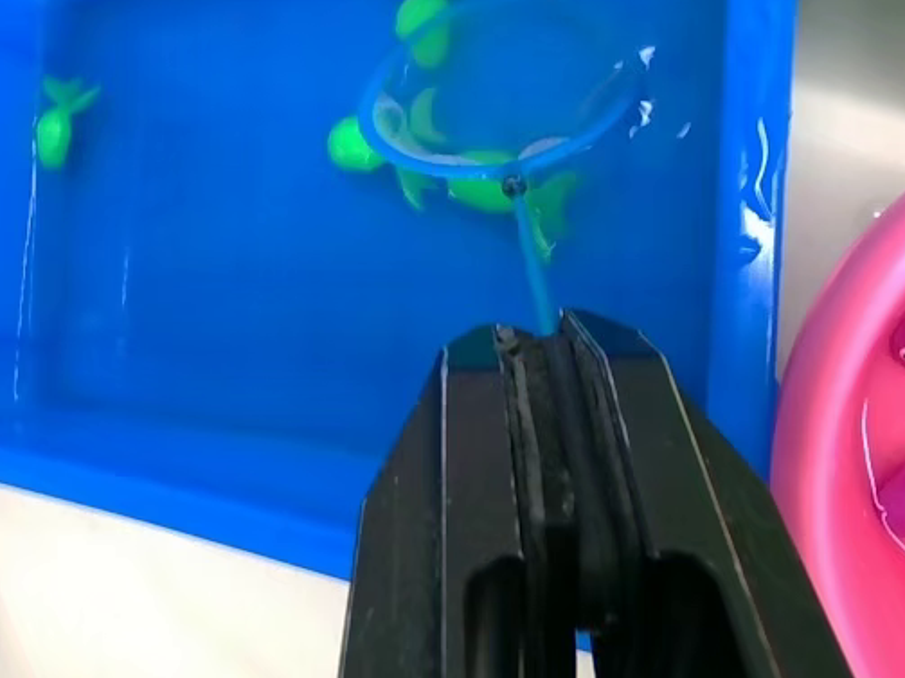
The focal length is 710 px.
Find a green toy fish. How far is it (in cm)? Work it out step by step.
Position in the image: (71, 99)
Edges: (58, 168), (72, 79)
Size in pixels = √((72 − 58)² + (168 − 79)²) = 90 px
Actual size ≈ 3.3 cm
Depth = focal length × actual size / size in pixels = 710 × 3.3 / 90 = 26.0 cm
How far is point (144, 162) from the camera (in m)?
0.24
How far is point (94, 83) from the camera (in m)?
0.25
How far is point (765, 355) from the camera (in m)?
0.10
